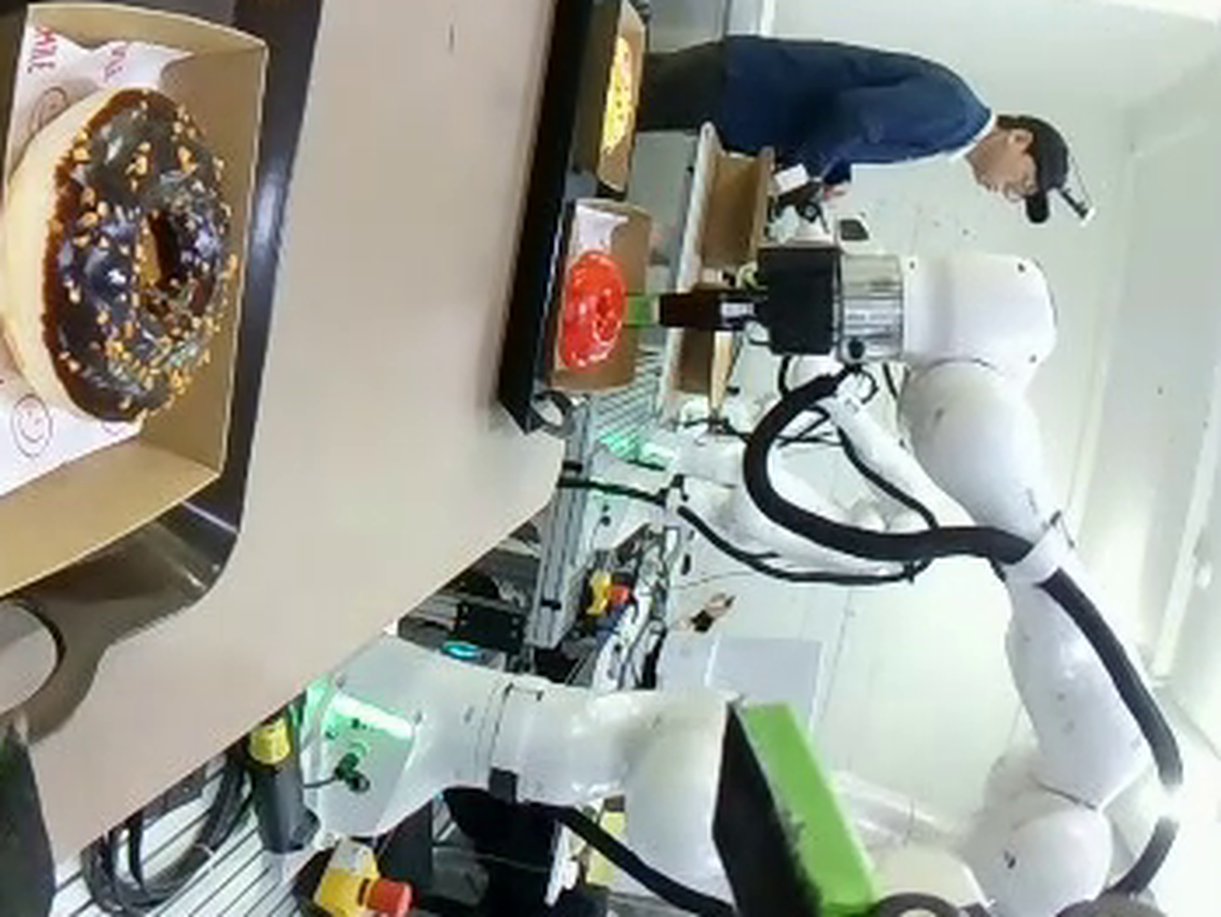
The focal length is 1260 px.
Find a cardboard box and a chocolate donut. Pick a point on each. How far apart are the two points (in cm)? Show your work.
Cardboard box: at (64, 517), depth ≈ 34.6 cm
Chocolate donut: at (120, 259), depth ≈ 32.5 cm
Gap in the image plane ≈ 7.5 cm
Depth gap = 34.6 - 32.5 = 2.1 cm
Straight-line distance = sqrt(gap in the image plane^2 + depth gap^2) = sqrt(7.5^2 + 2.1^2) = 7.8 cm
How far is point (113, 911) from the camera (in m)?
0.766
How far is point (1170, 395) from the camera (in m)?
3.963
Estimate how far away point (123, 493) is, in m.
0.371
